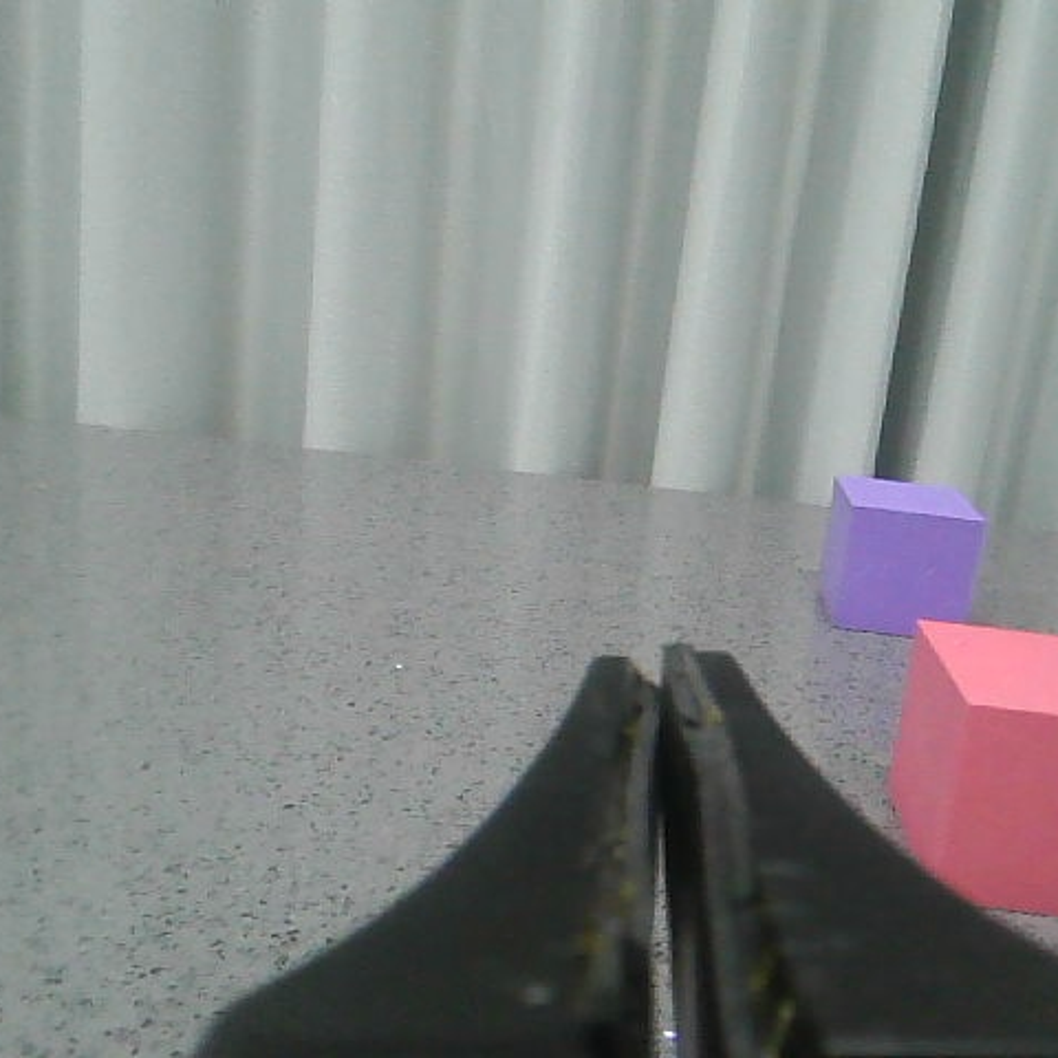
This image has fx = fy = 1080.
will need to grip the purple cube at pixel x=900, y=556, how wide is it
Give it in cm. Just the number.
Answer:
6.9
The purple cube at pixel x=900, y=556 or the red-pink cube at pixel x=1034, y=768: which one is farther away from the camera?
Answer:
purple cube
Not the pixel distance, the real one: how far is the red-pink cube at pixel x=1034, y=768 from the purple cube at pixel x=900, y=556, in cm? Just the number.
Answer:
20.3
